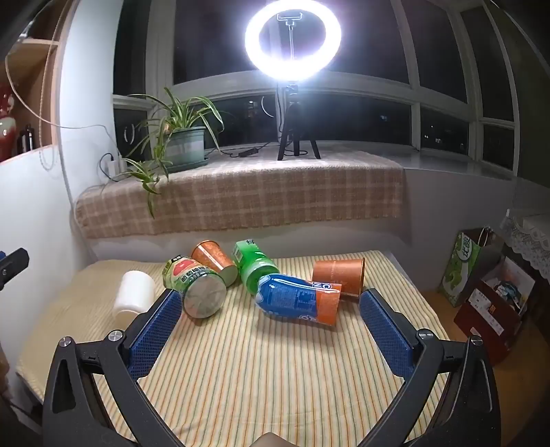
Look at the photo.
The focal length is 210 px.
Work out whether point <287, 160> or point <375, 257> is the more distant one.
[1] point <287, 160> [2] point <375, 257>
Answer: 1
how far away is point <346, 249> from the camera in this shot
[1] 77.3 cm [2] 33.7 cm [3] 22.2 cm [4] 51.0 cm
Answer: 4
Along the viewing direction, how far away is point <181, 149>?
[1] 101.9 cm [2] 52.0 cm [3] 199.6 cm [4] 391.2 cm
Answer: 2
Estimate how far from the lens point <302, 398> is.
[1] 19.1 cm [2] 28.5 cm [3] 42.4 cm
Answer: 1
Any idea how far point <346, 249> is from point <302, 398>?
[1] 67.9 cm [2] 119.6 cm [3] 38.5 cm
Answer: 3
Estimate the distance from the camera to point <413, 189>.
[1] 66.9 cm [2] 101.0 cm [3] 44.4 cm
Answer: 3
Distance, point <287, 160> to point <375, 257>?
[1] 17.3 cm [2] 31.5 cm
Answer: 2
